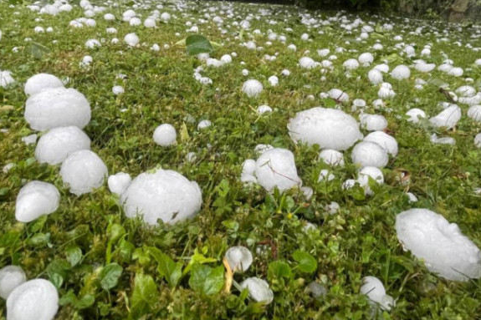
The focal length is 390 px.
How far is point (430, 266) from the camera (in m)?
0.253
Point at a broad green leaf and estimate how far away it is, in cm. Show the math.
Position in the image: (142, 295)
Endpoints: (136, 318), (147, 276)
Span in pixels = √((147 - 136)² + (318 - 276)²) = 43 px
Actual span ≈ 2.5 cm
Distance = focal length · actual span / span in pixels = 390 · 2.5 / 43 = 22.7 cm
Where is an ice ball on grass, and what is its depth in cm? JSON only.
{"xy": [439, 245], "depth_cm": 25.1}
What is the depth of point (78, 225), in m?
0.269
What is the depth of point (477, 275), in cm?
24.6
